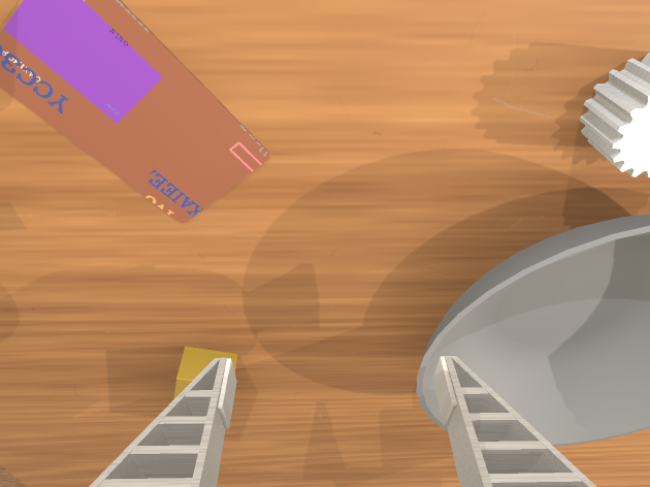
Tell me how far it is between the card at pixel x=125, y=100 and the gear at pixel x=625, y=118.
17 cm

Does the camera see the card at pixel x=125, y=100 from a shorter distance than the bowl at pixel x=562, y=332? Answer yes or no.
Yes

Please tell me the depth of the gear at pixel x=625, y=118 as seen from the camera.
14 cm

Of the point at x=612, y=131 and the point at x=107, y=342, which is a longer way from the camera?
The point at x=107, y=342

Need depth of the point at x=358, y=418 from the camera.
31 cm

